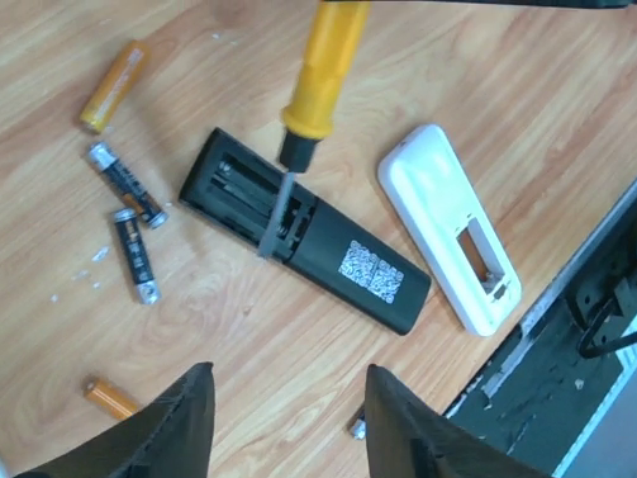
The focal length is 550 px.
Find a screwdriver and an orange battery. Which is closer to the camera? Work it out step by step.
Screwdriver: pixel (318, 102), depth: about 18.0 cm
Orange battery: pixel (114, 88), depth: about 22.7 cm
Compare the depths: 18.0 < 22.7
Closer: screwdriver
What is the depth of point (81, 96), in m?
0.230
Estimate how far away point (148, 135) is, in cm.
24.5
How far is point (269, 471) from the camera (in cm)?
29.4
